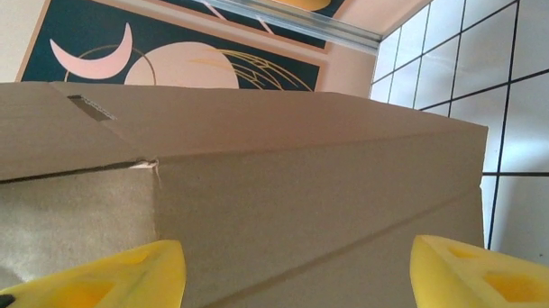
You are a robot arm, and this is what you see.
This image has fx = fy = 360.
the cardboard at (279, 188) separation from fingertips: 5.7 centimeters
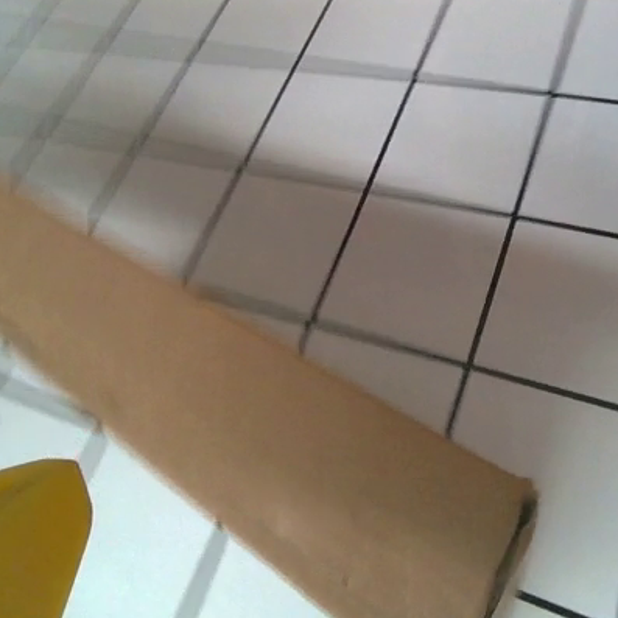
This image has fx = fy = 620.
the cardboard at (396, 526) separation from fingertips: 7.3 centimeters
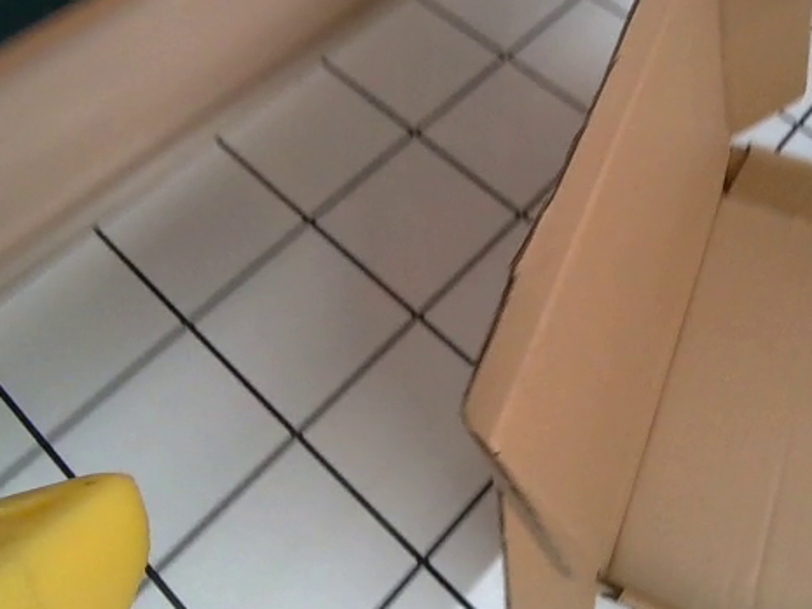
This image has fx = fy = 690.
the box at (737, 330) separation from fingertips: 37.5 centimeters
